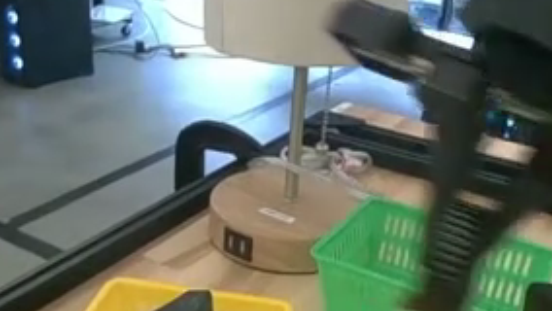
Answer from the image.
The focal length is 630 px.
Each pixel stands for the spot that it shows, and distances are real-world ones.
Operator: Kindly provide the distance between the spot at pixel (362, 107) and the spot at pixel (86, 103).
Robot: 2.736 m.
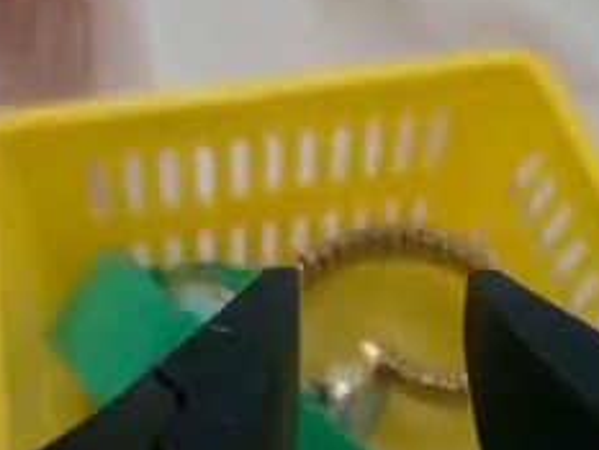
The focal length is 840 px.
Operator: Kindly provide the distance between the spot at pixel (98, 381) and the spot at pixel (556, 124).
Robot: 0.096 m.
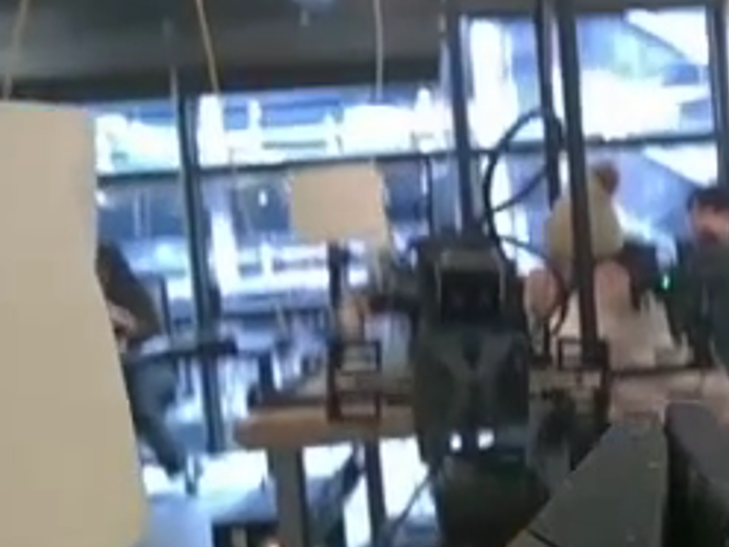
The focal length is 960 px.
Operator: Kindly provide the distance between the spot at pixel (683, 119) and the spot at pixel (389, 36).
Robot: 1.378 m.
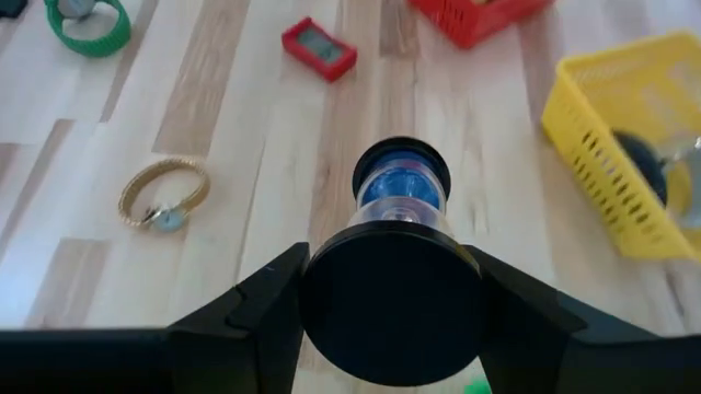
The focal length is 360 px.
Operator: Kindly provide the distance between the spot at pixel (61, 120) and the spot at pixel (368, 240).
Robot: 0.334 m.
